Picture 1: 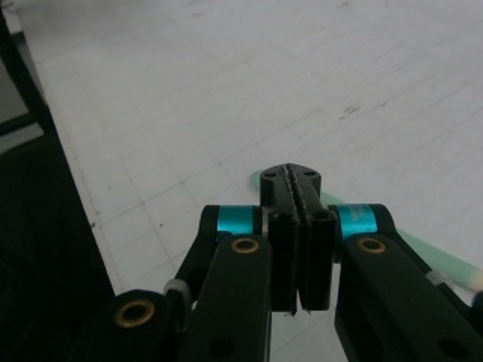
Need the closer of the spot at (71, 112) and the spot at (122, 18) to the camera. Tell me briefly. Pretty sure it's the spot at (71, 112).
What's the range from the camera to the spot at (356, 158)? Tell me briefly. About 17.3 centimetres from the camera.
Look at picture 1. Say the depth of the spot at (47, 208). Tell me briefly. It's roughly 30.4 centimetres from the lens.
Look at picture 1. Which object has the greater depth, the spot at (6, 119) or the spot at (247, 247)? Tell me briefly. The spot at (6, 119) is further away.
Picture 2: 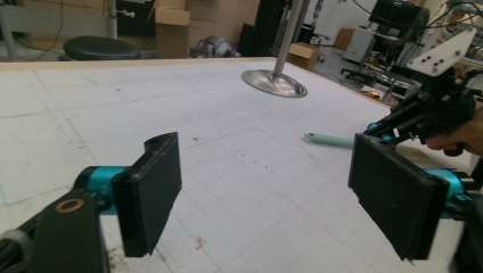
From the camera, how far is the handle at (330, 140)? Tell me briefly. 35.4 centimetres from the camera.
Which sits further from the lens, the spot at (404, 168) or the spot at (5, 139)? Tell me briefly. The farther one is the spot at (5, 139).
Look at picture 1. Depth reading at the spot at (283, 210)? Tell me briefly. It's roughly 8.0 centimetres from the lens.
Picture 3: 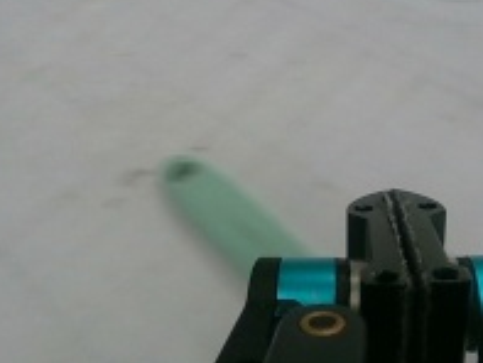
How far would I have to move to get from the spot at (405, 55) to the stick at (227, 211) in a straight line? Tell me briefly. About 7.7 centimetres.
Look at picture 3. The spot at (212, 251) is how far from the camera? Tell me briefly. Close to 14.2 centimetres.
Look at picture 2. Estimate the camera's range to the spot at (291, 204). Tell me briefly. Approximately 23.6 centimetres.
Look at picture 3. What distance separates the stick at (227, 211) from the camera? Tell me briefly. Estimated at 14.8 centimetres.
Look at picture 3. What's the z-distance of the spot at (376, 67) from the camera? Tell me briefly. Its depth is about 16.8 centimetres.
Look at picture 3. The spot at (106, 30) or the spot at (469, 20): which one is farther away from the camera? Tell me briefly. I think the spot at (106, 30).
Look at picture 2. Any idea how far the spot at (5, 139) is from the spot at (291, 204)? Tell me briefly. Roughly 27.4 centimetres.
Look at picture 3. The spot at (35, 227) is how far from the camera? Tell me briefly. Depth: 16.3 centimetres.
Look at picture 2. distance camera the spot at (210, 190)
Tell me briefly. Approximately 22.8 centimetres.
